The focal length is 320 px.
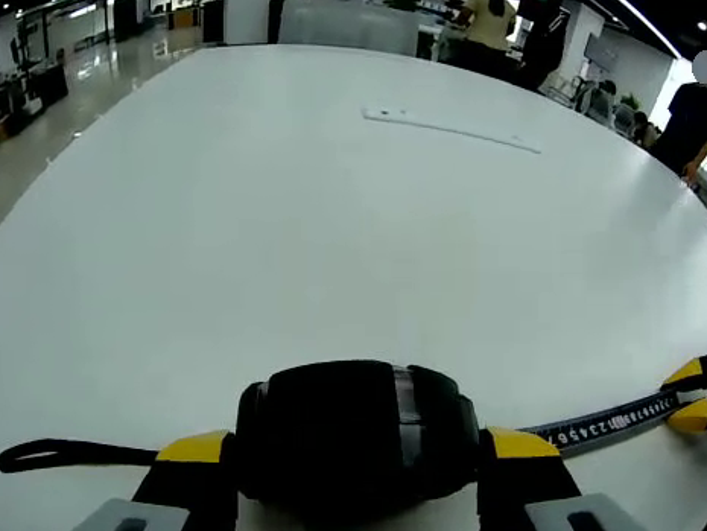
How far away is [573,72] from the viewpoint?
3099mm

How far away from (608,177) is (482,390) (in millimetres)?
570

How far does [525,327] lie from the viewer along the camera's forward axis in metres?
0.20

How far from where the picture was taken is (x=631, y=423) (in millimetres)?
137

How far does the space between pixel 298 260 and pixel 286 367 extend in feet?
0.25

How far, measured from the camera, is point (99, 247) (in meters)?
0.20

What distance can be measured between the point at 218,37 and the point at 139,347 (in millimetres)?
5077

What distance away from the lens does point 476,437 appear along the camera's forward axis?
9.0cm

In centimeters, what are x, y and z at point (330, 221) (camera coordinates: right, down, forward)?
(-1.8, -3.4, 24.6)

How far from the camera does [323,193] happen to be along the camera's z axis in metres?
0.27

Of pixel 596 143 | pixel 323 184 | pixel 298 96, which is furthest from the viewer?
pixel 596 143

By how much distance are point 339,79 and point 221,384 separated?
0.54 m

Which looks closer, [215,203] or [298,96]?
[215,203]

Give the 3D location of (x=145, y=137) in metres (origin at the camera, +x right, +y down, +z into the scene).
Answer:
(-0.260, -0.160, 0.318)

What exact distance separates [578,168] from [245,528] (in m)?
0.62

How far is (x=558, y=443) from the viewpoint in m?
0.14

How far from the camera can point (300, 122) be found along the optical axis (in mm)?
364

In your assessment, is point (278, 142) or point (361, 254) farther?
point (278, 142)

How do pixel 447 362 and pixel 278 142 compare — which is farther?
pixel 278 142

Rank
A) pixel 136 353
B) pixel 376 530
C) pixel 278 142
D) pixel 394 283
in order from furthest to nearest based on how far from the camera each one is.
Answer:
pixel 278 142 > pixel 394 283 > pixel 136 353 > pixel 376 530

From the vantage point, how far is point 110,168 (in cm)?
27.1

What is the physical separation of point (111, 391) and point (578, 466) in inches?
11.02

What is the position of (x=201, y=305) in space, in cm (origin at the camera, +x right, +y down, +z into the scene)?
(-9.4, 2.3, 18.2)
